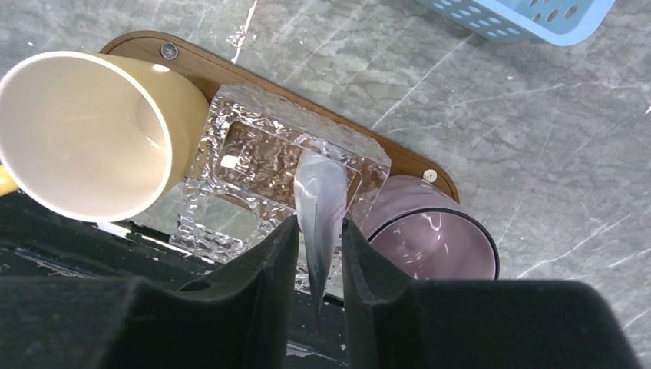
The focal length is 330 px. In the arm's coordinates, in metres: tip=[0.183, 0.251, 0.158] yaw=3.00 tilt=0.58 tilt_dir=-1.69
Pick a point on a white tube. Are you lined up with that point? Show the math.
White tube: pixel (321, 196)
Spot straight below the gripper: (318, 224)
Error right in the image ~ 0.001 m
Error up in the image ~ 0.014 m
Image right, in the arm's axes = (cos(yaw), sin(yaw)) = (cos(3.00), sin(3.00)) = (-0.990, 0.141)
Image up, in the arm's axes = (-sin(yaw), cos(yaw)) = (-0.141, -0.990)
Move = error right * image right + error up * image up = 0.001 * (-0.990, 0.141) + 0.014 * (-0.141, -0.990) = (-0.003, -0.014) m
New position = tip + move = (0.183, 0.251) + (-0.003, -0.014) = (0.180, 0.237) m
Distance to move = sqrt((-0.003)**2 + (-0.014)**2) = 0.014 m
Lined up (within 0.02 m)? 0.014 < 0.02, so yes
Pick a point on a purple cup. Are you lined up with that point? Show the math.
Purple cup: pixel (430, 231)
Spot straight below the gripper: (318, 224)
Error right in the image ~ 0.086 m
Error up in the image ~ -0.057 m
Image right, in the arm's axes = (cos(yaw), sin(yaw)) = (cos(3.00), sin(3.00)) = (-0.990, 0.141)
Image up, in the arm's axes = (-sin(yaw), cos(yaw)) = (-0.141, -0.990)
Move = error right * image right + error up * image up = 0.086 * (-0.990, 0.141) + (-0.057) * (-0.141, -0.990) = (-0.077, 0.069) m
New position = tip + move = (0.183, 0.251) + (-0.077, 0.069) = (0.106, 0.320) m
Distance to move = sqrt((-0.077)**2 + 0.069**2) = 0.103 m
Lined up (within 0.02 m)? 0.103 >= 0.02, so no
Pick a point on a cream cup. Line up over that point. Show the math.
Cream cup: pixel (84, 131)
Spot straight below the gripper: (318, 224)
Error right in the image ~ -0.140 m
Error up in the image ~ 0.034 m
Image right, in the arm's axes = (cos(yaw), sin(yaw)) = (cos(3.00), sin(3.00)) = (-0.990, 0.141)
Image up, in the arm's axes = (-sin(yaw), cos(yaw)) = (-0.141, -0.990)
Move = error right * image right + error up * image up = -0.140 * (-0.990, 0.141) + 0.034 * (-0.141, -0.990) = (0.134, -0.053) m
New position = tip + move = (0.183, 0.251) + (0.134, -0.053) = (0.317, 0.198) m
Distance to move = sqrt(0.134**2 + (-0.053)**2) = 0.144 m
Already lined up (within 0.02 m)? 0.144 >= 0.02, so no
